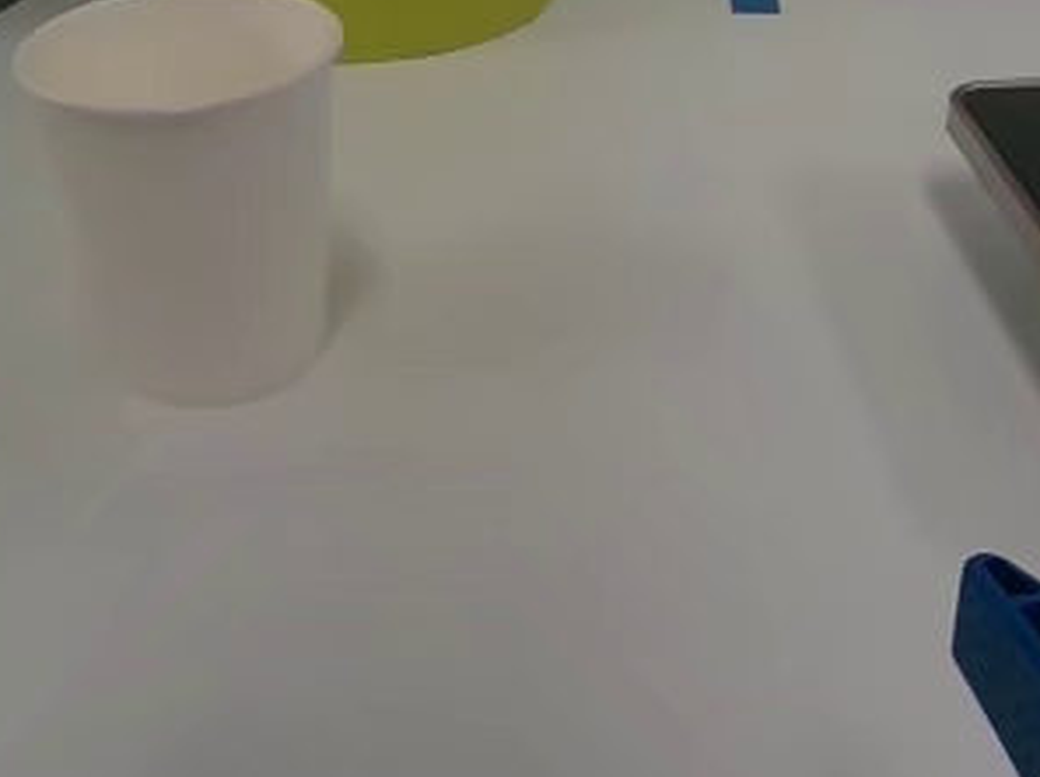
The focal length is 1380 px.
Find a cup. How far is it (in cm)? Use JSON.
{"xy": [187, 187], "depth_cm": 28.6}
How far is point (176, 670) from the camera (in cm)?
25.4
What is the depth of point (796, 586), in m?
0.267
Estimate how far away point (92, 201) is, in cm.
29.5
